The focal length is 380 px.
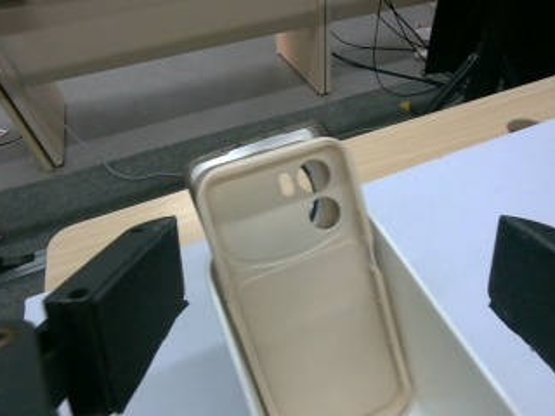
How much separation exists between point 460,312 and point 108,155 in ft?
5.352

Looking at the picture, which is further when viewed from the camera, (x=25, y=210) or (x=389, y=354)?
(x=25, y=210)

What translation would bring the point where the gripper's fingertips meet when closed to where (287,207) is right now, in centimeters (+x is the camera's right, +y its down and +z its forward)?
(-1.3, -0.8, 8.7)

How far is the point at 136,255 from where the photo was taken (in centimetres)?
7.9

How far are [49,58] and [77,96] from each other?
2.338 ft

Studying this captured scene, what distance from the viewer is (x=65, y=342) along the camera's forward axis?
0.065m

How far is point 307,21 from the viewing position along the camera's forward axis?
155.3 centimetres

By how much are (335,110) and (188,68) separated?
36.80 inches

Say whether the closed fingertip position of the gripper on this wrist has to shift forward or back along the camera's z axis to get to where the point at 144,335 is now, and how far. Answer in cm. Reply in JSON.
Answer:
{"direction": "back", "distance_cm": 3.3}

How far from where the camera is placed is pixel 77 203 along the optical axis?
1442mm

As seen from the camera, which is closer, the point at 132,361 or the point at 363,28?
the point at 132,361

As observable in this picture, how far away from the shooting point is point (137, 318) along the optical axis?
7.7 cm

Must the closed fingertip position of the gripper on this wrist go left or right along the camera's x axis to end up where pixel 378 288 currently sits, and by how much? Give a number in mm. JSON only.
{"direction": "right", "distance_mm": 38}

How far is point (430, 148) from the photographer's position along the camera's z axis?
435 mm

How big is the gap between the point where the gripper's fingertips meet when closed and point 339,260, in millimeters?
98

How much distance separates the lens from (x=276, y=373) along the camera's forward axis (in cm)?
20.3

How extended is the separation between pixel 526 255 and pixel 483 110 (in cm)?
47.6

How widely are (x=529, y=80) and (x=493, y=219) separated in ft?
4.095

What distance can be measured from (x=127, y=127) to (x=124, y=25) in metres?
0.516

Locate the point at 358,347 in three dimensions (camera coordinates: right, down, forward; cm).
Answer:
(4.6, 8.0, 21.2)

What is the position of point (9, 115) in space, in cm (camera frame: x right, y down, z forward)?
(-98.1, -34.1, 145.3)

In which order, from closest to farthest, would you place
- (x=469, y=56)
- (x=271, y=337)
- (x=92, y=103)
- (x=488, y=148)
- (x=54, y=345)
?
1. (x=54, y=345)
2. (x=271, y=337)
3. (x=488, y=148)
4. (x=469, y=56)
5. (x=92, y=103)

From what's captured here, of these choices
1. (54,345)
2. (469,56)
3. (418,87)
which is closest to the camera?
(54,345)

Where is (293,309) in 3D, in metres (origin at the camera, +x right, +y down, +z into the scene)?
(0.009, 0.055, 0.204)

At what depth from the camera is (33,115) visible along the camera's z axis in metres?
1.533

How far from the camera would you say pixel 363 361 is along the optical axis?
0.214 m

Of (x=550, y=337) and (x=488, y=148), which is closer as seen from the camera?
(x=550, y=337)
